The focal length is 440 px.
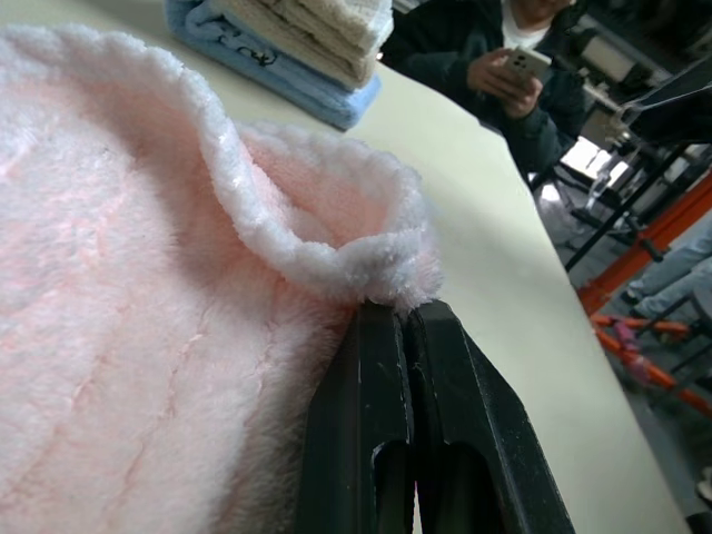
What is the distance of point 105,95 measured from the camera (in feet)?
0.353

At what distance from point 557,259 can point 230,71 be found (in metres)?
0.286

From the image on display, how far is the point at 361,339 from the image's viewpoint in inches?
2.77

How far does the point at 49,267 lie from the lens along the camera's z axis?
0.082m

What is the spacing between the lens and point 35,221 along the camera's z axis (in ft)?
0.281

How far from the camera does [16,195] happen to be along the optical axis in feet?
0.288

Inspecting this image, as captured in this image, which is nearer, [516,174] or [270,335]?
[270,335]

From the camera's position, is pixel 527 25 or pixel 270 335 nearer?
pixel 270 335

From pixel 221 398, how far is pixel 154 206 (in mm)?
52

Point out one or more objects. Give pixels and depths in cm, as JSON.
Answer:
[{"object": "phone", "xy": [513, 67], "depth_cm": 87.9}]

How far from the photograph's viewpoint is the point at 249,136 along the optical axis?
0.116 m

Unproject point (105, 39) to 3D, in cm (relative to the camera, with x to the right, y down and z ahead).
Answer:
(-6.0, -5.5, 10.4)

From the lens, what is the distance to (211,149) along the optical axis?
97mm

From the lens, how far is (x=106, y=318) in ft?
0.268

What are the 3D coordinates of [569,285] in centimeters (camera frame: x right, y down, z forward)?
(15.4, 1.2, 31.5)

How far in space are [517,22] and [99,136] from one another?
118.9 cm

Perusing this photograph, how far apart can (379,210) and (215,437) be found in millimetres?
56

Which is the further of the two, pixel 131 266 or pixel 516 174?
pixel 516 174
